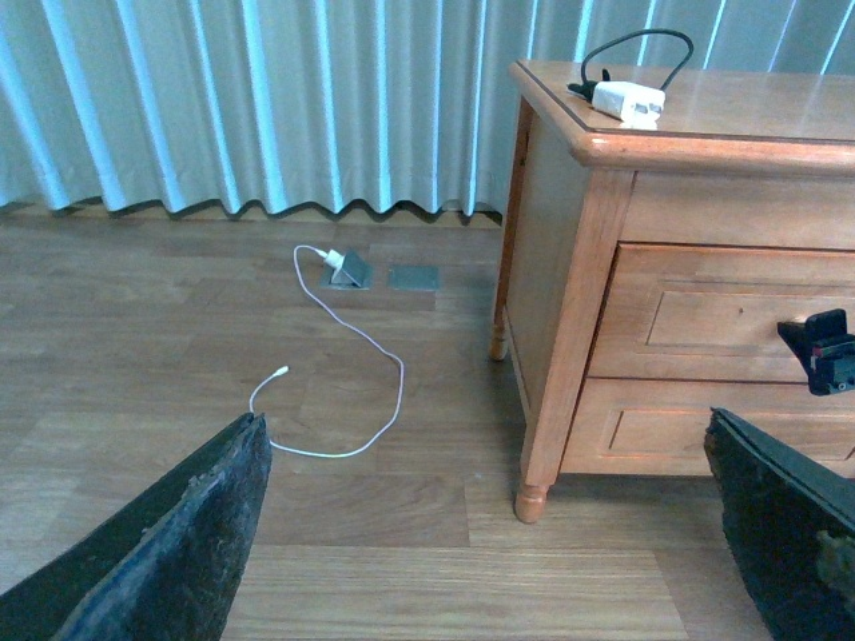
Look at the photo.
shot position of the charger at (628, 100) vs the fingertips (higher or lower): higher
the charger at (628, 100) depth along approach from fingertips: 37.5 cm
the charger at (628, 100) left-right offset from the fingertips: right by 15.1 cm
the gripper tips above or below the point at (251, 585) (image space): above
